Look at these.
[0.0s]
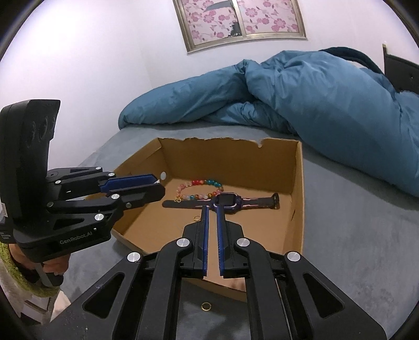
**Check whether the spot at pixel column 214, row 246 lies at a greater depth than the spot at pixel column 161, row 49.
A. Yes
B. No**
B

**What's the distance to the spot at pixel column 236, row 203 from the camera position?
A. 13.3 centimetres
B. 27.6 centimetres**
B

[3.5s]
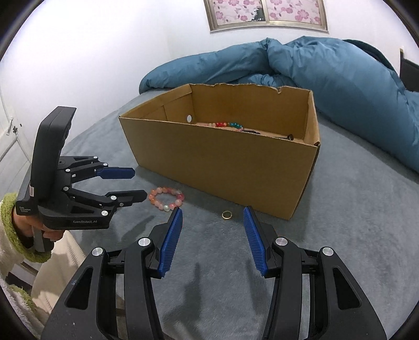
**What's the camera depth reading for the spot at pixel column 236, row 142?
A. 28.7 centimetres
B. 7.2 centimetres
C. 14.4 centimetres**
C

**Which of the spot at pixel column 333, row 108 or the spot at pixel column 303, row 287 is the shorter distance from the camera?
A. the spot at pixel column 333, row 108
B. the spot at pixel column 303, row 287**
B

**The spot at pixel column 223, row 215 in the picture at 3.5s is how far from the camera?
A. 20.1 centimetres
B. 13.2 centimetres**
A

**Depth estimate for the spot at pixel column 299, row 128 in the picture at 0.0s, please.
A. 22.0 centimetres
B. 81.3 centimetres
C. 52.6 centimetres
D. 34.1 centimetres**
D

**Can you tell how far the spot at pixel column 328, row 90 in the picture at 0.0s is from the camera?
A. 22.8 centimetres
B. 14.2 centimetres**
A

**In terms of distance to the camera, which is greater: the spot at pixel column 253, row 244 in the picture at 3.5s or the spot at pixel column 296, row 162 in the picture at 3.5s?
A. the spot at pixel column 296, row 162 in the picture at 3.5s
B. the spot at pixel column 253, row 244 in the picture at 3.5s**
A

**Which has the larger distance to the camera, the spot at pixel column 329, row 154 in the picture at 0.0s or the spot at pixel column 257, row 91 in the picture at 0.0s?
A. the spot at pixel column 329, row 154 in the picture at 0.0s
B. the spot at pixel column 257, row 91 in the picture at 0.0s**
B

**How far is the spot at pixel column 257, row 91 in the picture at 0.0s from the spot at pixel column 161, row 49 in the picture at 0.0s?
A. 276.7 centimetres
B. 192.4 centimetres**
B

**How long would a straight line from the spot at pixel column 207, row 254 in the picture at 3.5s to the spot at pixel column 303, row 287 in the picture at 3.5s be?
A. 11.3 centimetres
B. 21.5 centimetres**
A

